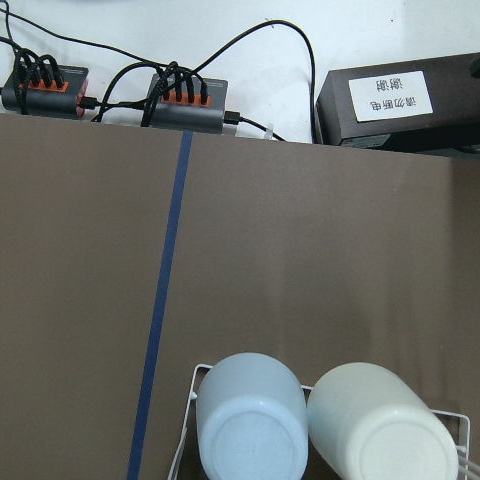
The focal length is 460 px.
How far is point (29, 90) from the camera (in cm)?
55.5
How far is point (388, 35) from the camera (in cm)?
58.1
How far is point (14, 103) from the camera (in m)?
0.552
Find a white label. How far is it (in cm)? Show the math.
Location: (398, 95)
Edge pixels: (353, 101), (427, 91)
Size in the image = √((427 − 353)² + (101 − 91)²) = 75 px
Real size ≈ 8.0 cm
Depth = focal length × real size / size in the image = 460 × 8.0 / 75 = 49.1 cm
